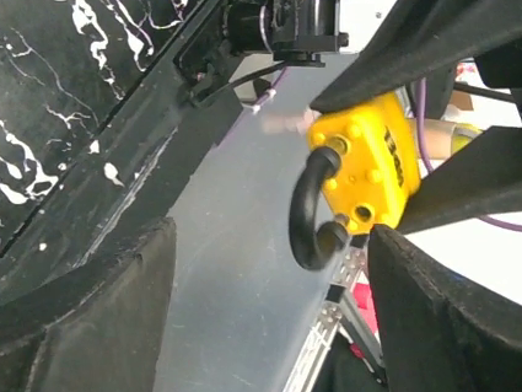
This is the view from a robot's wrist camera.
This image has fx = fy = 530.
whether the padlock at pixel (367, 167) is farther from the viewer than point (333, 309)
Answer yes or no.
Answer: no
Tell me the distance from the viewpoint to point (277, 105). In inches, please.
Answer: around 27.6 inches
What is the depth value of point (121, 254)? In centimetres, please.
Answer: around 11.5 centimetres
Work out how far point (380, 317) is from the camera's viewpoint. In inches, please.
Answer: around 5.0 inches
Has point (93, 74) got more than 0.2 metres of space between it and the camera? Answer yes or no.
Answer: yes
